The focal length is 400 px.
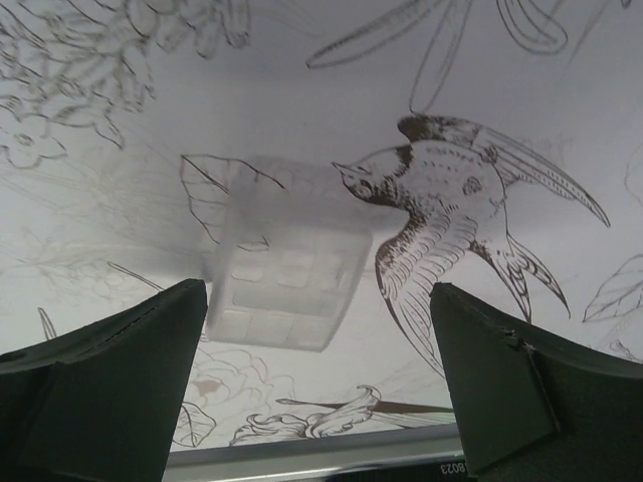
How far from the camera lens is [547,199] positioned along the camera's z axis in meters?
0.157

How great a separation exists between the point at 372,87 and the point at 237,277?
0.285ft

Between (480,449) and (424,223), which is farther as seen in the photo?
(424,223)

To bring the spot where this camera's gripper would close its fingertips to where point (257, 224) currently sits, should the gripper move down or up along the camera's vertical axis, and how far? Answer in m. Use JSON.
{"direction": "up", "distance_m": 0.025}

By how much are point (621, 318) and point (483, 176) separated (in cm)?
13.2

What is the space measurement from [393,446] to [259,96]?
0.734ft

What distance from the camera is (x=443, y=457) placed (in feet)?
0.822

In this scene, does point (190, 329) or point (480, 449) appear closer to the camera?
point (480, 449)

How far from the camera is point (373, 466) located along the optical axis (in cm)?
24.6

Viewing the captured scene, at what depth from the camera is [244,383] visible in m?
0.194

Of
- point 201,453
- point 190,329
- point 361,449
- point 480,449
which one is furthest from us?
point 361,449

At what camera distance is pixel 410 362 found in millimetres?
203

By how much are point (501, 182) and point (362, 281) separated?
2.66 inches

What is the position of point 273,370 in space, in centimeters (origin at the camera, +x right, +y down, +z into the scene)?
(-2.5, 6.2, 19.2)

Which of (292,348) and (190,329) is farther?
(292,348)

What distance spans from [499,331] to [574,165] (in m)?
0.092

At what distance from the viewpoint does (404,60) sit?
0.121 meters

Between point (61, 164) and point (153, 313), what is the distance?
2.39 inches

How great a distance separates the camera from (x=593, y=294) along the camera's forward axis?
19.3cm

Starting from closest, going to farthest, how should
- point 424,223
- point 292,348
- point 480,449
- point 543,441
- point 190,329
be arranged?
1. point 543,441
2. point 480,449
3. point 190,329
4. point 424,223
5. point 292,348

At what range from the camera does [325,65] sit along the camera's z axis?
0.118 meters

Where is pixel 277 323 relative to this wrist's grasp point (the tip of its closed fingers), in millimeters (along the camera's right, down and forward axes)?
(-15, 18, 26)

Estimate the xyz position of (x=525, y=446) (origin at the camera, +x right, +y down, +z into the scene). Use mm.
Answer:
(42, 43, 82)

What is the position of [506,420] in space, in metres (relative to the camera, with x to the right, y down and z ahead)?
(0.042, 0.041, 0.091)

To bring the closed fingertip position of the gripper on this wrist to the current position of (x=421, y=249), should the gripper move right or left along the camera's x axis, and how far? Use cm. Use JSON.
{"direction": "right", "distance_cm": 4.5}

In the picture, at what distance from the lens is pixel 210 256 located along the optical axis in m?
0.151

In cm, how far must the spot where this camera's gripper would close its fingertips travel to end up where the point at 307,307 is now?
2.5
